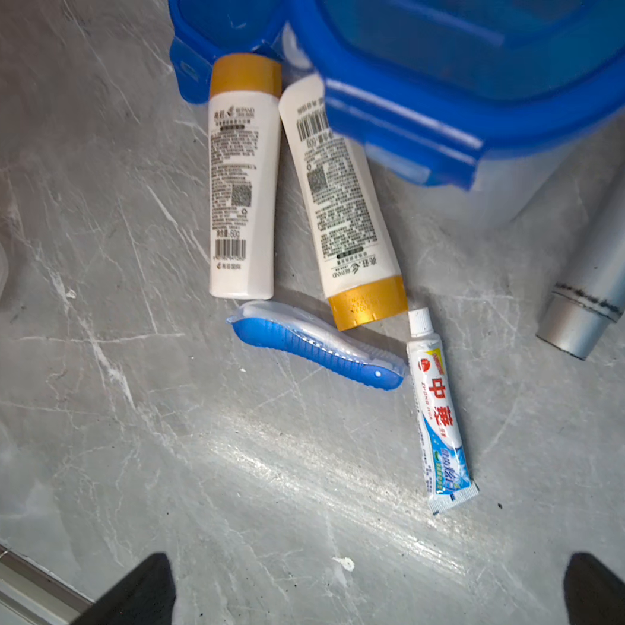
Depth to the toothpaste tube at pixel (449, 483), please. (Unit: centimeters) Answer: 21.5
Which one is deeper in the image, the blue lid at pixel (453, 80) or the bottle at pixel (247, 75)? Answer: bottle
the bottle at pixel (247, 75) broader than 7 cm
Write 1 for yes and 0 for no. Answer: 0
